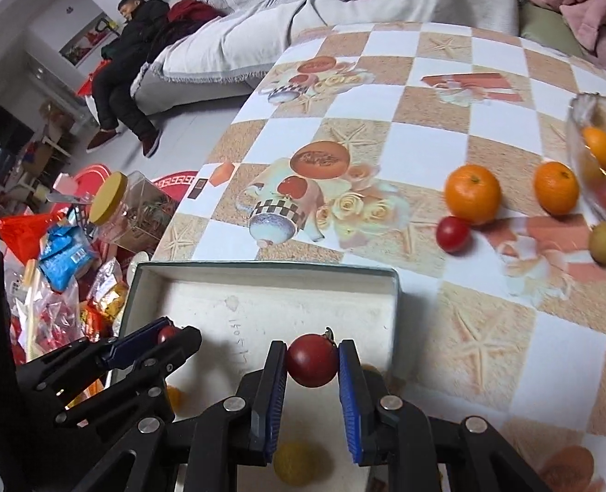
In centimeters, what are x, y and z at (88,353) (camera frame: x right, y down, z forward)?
(-13.6, 6.2, 13.2)

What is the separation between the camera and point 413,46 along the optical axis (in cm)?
26.0

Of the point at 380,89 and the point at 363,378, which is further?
the point at 380,89

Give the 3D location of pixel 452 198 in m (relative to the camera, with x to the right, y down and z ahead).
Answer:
(0.088, -0.031, 0.152)

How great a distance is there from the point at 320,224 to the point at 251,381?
136mm

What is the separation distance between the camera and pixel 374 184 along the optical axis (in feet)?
0.665

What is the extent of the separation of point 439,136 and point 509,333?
6.18 inches

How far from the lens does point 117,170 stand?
178.4 centimetres

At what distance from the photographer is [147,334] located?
0.166 meters

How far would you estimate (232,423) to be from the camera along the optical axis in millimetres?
64

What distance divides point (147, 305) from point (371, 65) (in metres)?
0.339

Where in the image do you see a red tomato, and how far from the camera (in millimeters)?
(453, 234), 149 millimeters

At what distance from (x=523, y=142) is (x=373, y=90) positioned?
5.93 inches

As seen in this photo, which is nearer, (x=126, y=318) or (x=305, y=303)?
(x=305, y=303)

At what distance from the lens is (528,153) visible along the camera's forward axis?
163 millimetres

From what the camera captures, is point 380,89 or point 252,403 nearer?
point 252,403

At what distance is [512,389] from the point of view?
0.367ft

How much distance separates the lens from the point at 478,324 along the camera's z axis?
13.6 centimetres
